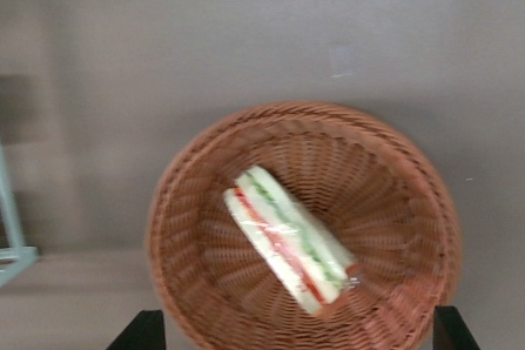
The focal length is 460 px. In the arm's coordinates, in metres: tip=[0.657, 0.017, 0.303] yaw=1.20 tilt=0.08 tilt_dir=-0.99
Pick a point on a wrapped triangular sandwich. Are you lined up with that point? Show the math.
Wrapped triangular sandwich: at (289, 241)
Going straight down, the gripper lands at: (329, 133)
Offset right in the picture ≈ -0.033 m
Offset up in the picture ≈ -0.079 m
Picture right, in the arm's axes = (cos(yaw), sin(yaw)) = (cos(1.20), sin(1.20)) = (0.362, 0.932)
Picture up, in the arm's axes = (-sin(yaw), cos(yaw)) = (-0.932, 0.362)
Move = offset right × picture right + offset up × picture up = -0.033 × (0.362, 0.932) + (-0.079) × (-0.932, 0.362) = (0.062, -0.059) m
New position = tip + move = (0.657, 0.017) + (0.062, -0.059) = (0.719, -0.042) m
Distance to move = √(0.062² + (-0.059)²) = 0.086 m
Lined up (within 0.02 m)? 0.086 ≥ 0.02, so no
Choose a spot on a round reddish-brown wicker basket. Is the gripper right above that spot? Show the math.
Round reddish-brown wicker basket: at (197, 294)
Going straight down, the gripper lands at: (329, 133)
Offset right in the picture ≈ -0.140 m
Offset up in the picture ≈ -0.168 m
Picture right, in the arm's axes = (cos(yaw), sin(yaw)) = (cos(1.20), sin(1.20)) = (0.362, 0.932)
Picture up, in the arm's axes = (-sin(yaw), cos(yaw)) = (-0.932, 0.362)
Move = offset right × picture right + offset up × picture up = -0.140 × (0.362, 0.932) + (-0.168) × (-0.932, 0.362) = (0.106, -0.191) m
New position = tip + move = (0.657, 0.017) + (0.106, -0.191) = (0.763, -0.174) m
Distance to move = √(0.106² + (-0.191)²) = 0.218 m
Lined up (within 0.02 m)? 0.218 ≥ 0.02, so no
